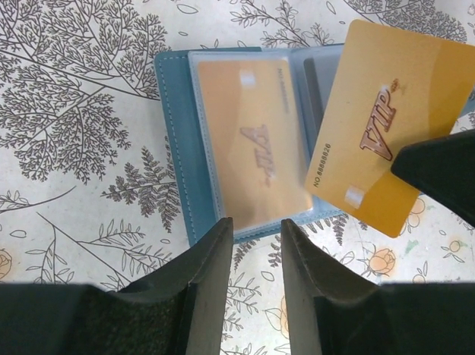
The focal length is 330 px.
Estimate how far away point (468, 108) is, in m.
0.225
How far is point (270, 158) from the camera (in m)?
0.179
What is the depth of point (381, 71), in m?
0.133
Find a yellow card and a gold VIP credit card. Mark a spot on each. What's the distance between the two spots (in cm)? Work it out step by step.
Yellow card: at (406, 71), depth ~ 12.7 cm
Gold VIP credit card: at (245, 86), depth ~ 17.5 cm
Gap in the image plane ~ 6.6 cm
Depth gap = 17.5 - 12.7 = 4.8 cm
Straight-line distance = sqrt(gap in the image plane**2 + depth gap**2) = sqrt(6.6**2 + 4.8**2) = 8.2 cm
